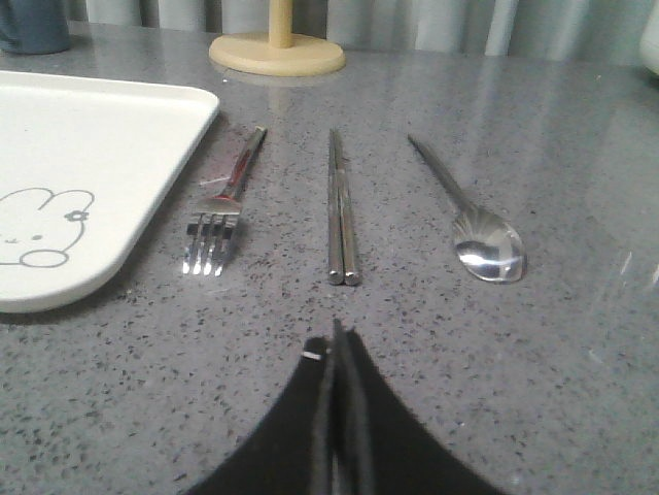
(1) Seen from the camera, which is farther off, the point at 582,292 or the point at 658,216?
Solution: the point at 658,216
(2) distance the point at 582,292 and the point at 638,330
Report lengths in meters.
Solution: 0.029 metres
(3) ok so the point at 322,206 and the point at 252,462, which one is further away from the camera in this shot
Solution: the point at 322,206
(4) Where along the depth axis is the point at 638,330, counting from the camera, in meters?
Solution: 0.223 metres
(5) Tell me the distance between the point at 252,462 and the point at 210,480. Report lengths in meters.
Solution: 0.006 metres
